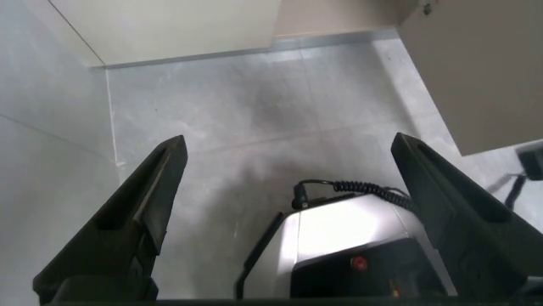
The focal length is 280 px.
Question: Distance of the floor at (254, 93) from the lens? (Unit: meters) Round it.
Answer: 0.79 meters.

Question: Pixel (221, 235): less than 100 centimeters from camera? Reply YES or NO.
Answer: YES.

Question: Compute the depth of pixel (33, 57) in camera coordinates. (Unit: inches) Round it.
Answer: 17 inches.

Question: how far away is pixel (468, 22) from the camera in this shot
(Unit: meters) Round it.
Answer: 0.61 meters.

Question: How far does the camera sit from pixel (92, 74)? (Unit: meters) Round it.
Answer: 0.64 meters.

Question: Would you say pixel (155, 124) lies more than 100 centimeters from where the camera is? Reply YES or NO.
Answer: NO.

